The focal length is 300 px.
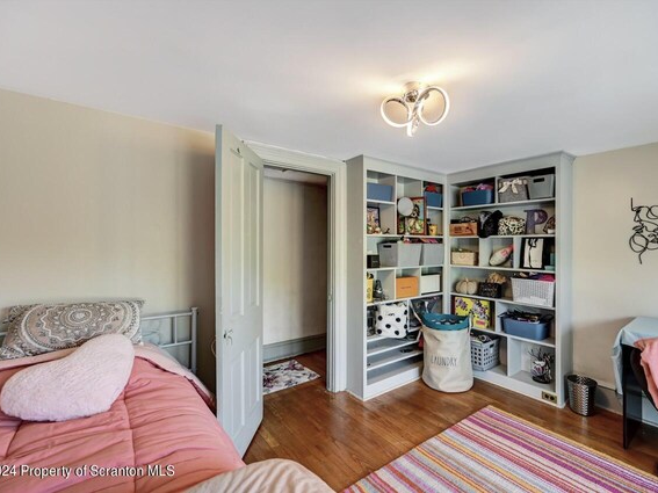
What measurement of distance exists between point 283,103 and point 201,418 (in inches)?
64.0

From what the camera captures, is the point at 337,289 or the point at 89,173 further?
the point at 337,289

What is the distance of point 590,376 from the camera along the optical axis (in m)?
2.60

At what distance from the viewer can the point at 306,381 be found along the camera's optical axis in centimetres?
319

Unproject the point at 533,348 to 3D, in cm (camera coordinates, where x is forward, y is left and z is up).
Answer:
(300, -210, -105)

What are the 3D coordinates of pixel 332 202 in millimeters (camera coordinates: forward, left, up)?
(2918, -44, 422)

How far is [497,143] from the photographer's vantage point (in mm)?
2359

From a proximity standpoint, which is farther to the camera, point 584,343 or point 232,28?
point 584,343

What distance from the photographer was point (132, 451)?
3.41ft

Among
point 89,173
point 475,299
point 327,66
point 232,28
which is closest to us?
point 232,28

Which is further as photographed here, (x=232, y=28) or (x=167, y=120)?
(x=167, y=120)

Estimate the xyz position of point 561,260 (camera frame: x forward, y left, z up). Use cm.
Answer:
(257, -205, -12)

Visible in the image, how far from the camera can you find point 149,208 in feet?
6.95

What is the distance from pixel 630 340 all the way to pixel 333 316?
223 centimetres

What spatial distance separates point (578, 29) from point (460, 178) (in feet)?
7.63

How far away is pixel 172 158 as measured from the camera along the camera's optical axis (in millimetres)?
2190

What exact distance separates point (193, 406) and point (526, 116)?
243cm

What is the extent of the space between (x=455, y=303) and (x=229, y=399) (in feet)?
8.52

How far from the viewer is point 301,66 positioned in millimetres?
1390

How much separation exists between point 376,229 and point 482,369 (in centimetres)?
184

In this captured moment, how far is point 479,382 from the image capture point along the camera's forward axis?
10.1ft

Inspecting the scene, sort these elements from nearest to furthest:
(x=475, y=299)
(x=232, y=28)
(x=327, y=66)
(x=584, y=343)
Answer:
(x=232, y=28), (x=327, y=66), (x=584, y=343), (x=475, y=299)

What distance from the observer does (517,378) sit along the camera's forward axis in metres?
2.88
